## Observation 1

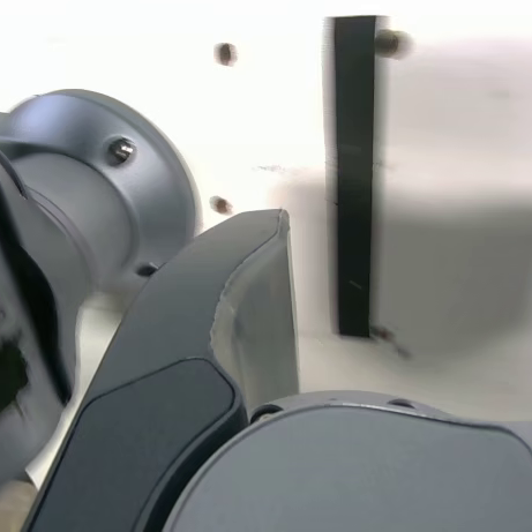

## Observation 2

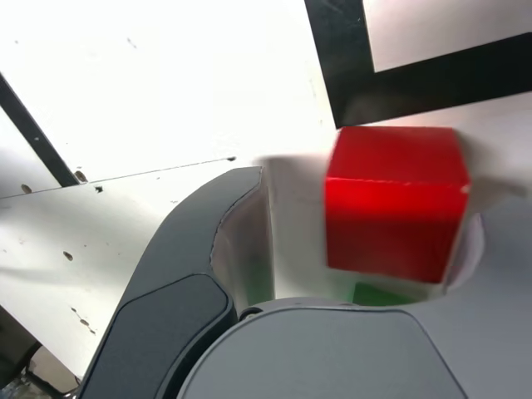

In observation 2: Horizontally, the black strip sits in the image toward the left.
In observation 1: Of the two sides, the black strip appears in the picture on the right.
